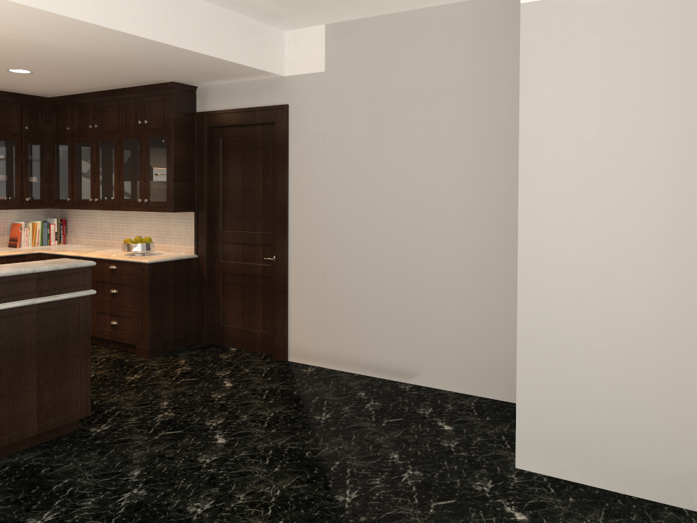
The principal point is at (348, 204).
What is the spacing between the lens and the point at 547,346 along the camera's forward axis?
3276 mm

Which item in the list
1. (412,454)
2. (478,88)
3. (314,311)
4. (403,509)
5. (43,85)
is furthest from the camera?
(43,85)

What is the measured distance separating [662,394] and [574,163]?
4.06ft

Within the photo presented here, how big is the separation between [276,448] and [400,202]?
6.96ft

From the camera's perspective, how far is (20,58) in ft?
15.6

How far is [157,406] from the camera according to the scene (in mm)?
4320

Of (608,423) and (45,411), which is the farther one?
(45,411)

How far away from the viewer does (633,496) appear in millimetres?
3062

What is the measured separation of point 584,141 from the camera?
10.4 ft

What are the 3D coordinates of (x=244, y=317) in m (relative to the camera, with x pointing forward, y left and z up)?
(5.87, 1.02, -1.10)

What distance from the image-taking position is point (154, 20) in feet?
13.7

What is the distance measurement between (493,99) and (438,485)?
105 inches

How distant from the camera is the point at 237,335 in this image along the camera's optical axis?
5901 mm

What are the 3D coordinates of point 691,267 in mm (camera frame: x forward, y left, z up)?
(2916, -1663, -304)

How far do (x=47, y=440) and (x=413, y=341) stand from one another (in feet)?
8.71

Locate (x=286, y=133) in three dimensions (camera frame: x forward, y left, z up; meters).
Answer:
(5.42, 0.56, 0.65)

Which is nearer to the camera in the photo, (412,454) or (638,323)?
(638,323)

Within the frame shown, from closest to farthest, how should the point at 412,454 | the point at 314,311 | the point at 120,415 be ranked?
the point at 412,454 < the point at 120,415 < the point at 314,311

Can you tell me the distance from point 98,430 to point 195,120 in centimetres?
313

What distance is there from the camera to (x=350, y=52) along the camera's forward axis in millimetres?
5086

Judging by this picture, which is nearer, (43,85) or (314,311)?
(314,311)

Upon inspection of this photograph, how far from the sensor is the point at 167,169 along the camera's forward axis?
582 centimetres

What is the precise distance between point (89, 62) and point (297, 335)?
2.92 metres
